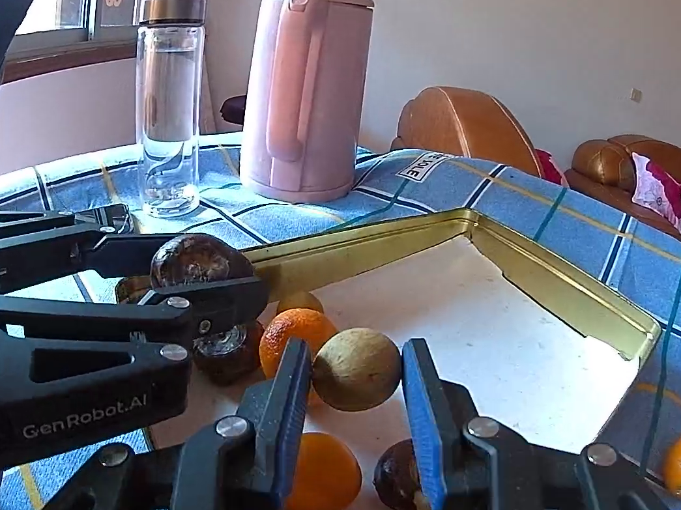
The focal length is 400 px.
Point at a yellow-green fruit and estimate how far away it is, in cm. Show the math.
Position in the image: (356, 370)
Edges: (357, 328), (357, 410)
Apparent span = 410 - 328 = 82 px
Real span ~ 2.5 cm
Depth = focal length * real span / apparent span = 400 * 2.5 / 82 = 12.2 cm
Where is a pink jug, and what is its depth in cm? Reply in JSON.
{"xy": [302, 117], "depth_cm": 36.1}
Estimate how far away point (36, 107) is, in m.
1.003
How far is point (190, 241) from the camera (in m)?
0.155
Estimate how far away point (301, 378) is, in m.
0.101
